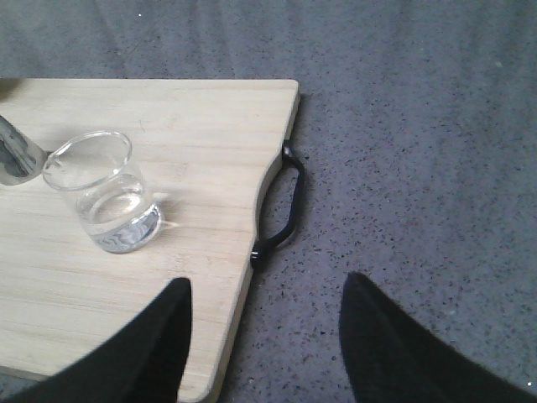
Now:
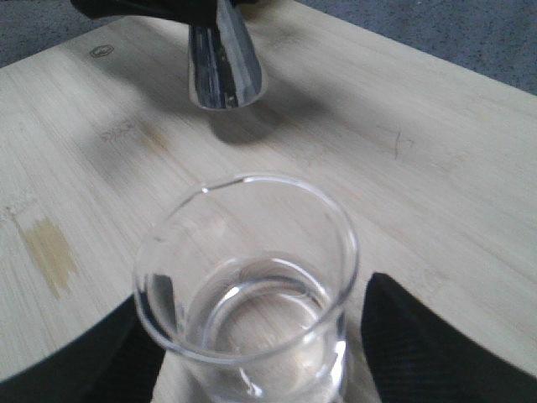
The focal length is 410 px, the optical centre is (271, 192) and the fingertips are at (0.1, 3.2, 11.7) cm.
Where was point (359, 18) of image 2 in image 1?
[86, 74]
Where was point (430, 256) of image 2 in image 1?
[177, 160]
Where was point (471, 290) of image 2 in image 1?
[199, 163]
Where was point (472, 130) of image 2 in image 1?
[175, 105]
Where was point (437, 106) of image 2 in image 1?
[153, 101]
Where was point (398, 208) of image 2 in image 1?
[155, 151]
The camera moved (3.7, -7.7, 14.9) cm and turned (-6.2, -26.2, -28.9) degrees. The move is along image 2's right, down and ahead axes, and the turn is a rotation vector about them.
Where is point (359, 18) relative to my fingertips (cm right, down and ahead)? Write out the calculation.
Same point in image 1: (86, 74)
Lens distortion: small, but there's too little parallax to triangulate reliably
Depth: about 31.8 cm
Right of the camera = (x - centre x) * depth / focal length = (359 - 271) * 31.8 / 410 = 6.8 cm
Down from the camera = (y - centre y) * depth / focal length = (18 - 192) * 31.8 / 410 = -13.5 cm
Offset = (right, down, depth) - fingertips = (6.8, -13.5, 31.8) - (0.1, 3.2, 11.7) = (6.7, -16.7, 20.1) cm
Between the fingers? no
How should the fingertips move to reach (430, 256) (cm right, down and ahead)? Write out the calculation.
Same point in image 1: (177, 160)
Lens distortion: small
Without the rotation = (177, 160) rotated by (6.2, 26.2, 28.9) degrees = (400, 120)
Shift in y = 120 - 256 = -136 px
Pixels from centre = 120 - 192 = -72 px
Depth = (focal length * move down - pixels from centre * move ahead) / shift = (410 * (-7.7) - (-72) * 14.9) / (-136) = (-3157 - (-1072.8)) / (-136) = -2084.2 / (-136) = 15.3 cm
Right of the camera = (x - centre x) * depth / focal length = (430 - 271) * 15.3 / 410 = 5.9 cm
Down from the camera = (y - centre y) * depth / focal length = (256 - 192) * 15.3 / 410 = 2.4 cm
Offset = (right, down, depth) - fingertips = (5.9, 2.4, 15.3) - (0.1, 3.2, 11.7) = (5.8, -0.8, 3.6) cm
Between the fingers? no
